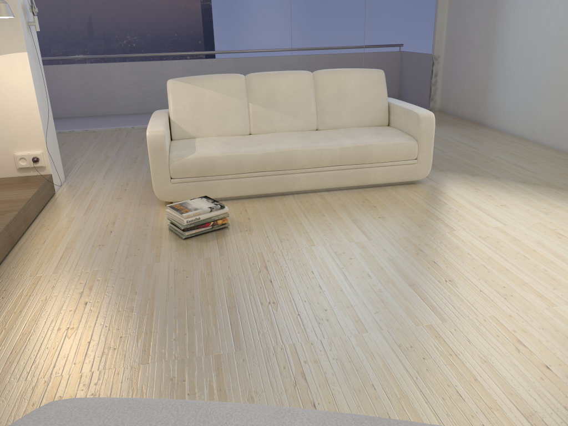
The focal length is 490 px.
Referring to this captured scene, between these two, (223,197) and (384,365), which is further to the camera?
(223,197)

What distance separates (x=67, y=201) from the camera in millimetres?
3789

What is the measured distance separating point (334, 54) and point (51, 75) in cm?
402

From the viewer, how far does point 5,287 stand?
2535 mm

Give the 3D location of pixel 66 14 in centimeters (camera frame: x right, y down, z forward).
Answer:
(-442, -403, 998)

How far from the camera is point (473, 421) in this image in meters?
1.60

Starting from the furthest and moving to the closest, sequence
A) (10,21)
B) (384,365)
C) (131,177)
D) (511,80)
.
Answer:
(511,80)
(131,177)
(10,21)
(384,365)

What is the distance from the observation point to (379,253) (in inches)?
109

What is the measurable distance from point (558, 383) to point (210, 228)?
205 centimetres

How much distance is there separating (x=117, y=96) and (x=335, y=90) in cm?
432

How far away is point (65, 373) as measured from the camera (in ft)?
6.17

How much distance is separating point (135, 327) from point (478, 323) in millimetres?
1491

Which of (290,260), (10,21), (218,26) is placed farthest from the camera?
(218,26)

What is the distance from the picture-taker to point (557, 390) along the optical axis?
172 cm

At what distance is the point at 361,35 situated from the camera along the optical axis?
6.57 meters

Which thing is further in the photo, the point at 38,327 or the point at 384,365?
the point at 38,327

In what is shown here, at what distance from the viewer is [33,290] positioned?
2.49m

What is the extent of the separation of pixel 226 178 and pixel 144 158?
169cm

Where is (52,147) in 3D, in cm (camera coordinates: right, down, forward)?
(-188, -53, 400)

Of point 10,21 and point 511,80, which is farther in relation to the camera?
point 511,80

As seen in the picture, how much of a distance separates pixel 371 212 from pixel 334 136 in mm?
832

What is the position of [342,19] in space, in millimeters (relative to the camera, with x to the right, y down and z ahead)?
(767, -2541, 6448)

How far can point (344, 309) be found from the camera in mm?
2247
